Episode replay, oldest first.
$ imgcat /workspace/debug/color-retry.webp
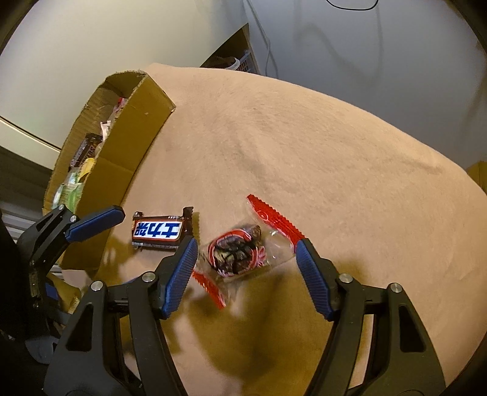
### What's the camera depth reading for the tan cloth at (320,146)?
14.6 cm

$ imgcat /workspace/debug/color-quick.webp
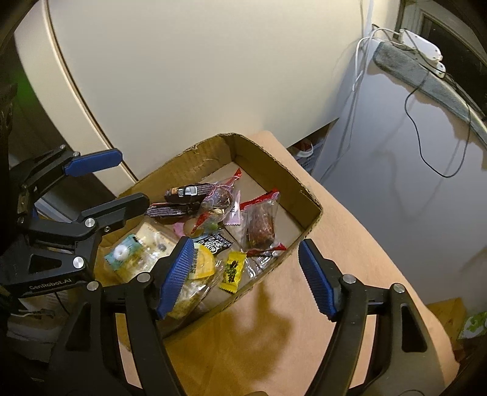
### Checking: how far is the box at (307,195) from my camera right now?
19.2 cm

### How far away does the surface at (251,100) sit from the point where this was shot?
29.4 cm

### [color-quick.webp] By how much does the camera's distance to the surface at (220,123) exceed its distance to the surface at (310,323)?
11.8 cm

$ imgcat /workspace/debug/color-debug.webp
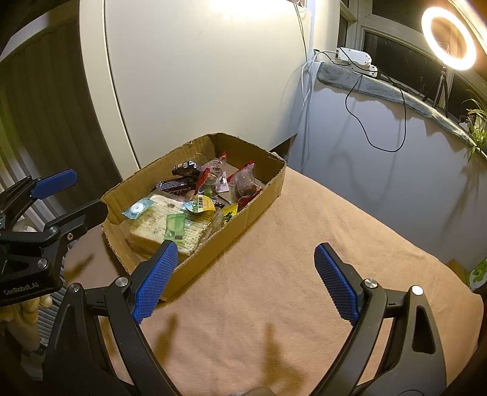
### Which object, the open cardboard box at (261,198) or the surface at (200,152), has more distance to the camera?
the surface at (200,152)

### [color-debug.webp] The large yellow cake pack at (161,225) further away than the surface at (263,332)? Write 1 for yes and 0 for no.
1

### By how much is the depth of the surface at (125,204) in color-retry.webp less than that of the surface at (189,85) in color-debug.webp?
10.7 cm

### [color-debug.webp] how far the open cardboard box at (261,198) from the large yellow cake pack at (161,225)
13.4 cm

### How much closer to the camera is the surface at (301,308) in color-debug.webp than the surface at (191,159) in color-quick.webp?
5.8 cm

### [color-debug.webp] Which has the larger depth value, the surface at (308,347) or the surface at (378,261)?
the surface at (378,261)

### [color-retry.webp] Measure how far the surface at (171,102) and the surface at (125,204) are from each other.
13.4 cm

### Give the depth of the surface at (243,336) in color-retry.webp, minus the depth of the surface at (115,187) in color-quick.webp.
-9.9 cm

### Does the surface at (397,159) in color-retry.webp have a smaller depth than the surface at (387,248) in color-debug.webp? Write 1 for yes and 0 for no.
1

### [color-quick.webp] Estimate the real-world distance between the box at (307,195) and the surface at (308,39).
29.4 cm

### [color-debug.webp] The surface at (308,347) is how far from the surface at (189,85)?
43.9 cm

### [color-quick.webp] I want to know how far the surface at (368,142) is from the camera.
51.9 cm

